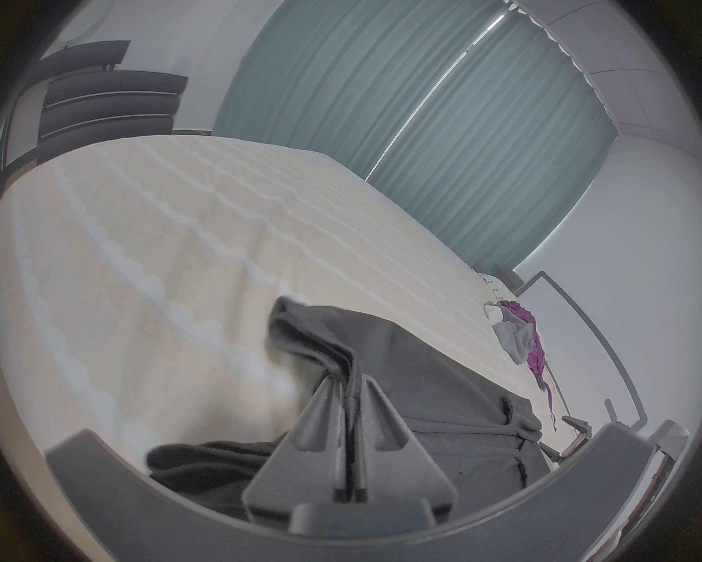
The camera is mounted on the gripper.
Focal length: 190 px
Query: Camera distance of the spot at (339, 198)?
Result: It's about 19.4 inches away.
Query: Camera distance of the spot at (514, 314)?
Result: It's about 23.4 inches away.
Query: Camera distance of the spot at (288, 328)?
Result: It's about 5.1 inches away.
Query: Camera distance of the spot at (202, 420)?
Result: It's about 2.8 inches away.
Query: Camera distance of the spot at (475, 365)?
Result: It's about 11.6 inches away.
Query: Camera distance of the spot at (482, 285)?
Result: It's about 41.4 inches away.
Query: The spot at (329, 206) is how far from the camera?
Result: I'd say 15.8 inches.
